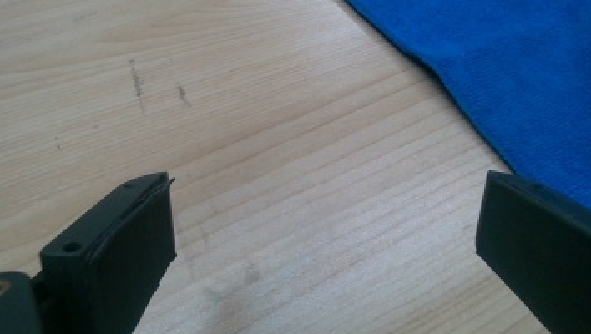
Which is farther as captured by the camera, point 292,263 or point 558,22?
point 558,22

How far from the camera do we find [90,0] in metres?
0.231

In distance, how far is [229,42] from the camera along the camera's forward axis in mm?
206

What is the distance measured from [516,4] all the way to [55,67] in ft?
0.878

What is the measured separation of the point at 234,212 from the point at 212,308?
38mm

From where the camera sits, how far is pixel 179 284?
0.135 metres

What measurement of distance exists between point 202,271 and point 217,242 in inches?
0.48

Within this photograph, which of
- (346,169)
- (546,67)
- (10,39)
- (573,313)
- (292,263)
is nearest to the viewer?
(573,313)

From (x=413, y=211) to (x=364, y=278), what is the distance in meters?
0.035

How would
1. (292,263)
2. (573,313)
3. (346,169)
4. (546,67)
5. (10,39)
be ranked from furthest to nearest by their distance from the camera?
1. (10,39)
2. (546,67)
3. (346,169)
4. (292,263)
5. (573,313)

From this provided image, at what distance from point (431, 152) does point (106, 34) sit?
19.5 centimetres

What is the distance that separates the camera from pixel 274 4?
224 mm

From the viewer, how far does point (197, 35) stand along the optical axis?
0.210m

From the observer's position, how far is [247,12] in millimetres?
221

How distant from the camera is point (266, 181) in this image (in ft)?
0.520

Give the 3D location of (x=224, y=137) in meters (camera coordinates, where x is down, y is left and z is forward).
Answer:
(-0.014, 0.034, 0.171)

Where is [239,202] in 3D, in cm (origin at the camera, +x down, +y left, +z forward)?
(1.5, 2.4, 15.3)

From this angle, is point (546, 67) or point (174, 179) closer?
point (174, 179)

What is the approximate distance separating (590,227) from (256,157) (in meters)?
0.122

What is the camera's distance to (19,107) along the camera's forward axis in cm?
18.3

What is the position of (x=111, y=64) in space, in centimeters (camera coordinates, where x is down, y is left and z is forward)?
(-5.7, 10.3, 19.9)

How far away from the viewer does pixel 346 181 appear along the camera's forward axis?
0.518ft

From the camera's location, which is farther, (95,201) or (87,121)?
(87,121)
